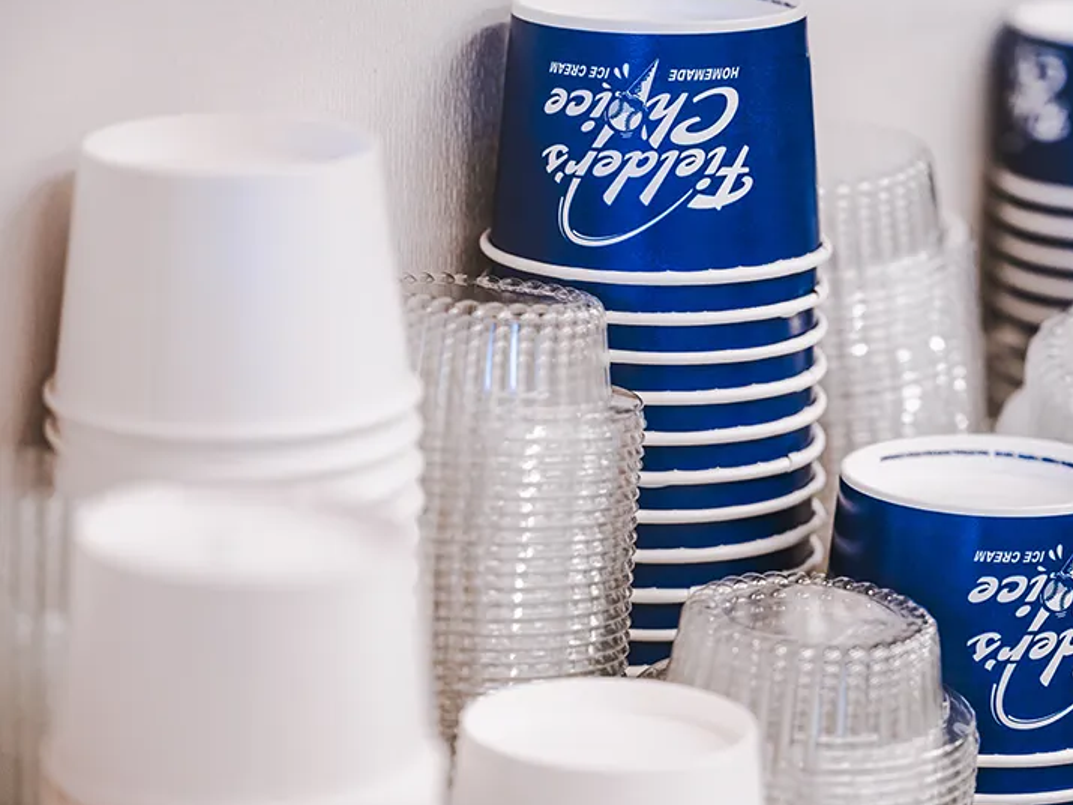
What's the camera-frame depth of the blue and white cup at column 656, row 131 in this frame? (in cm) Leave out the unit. 101.5
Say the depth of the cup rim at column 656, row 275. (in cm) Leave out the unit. 102.4
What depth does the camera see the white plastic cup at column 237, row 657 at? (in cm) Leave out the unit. 76.1
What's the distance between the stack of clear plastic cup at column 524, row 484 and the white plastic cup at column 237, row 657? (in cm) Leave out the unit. 19.9
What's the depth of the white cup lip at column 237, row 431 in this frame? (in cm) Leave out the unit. 84.9
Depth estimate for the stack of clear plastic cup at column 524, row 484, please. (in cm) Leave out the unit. 94.9
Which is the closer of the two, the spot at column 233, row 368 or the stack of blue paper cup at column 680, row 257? spot at column 233, row 368
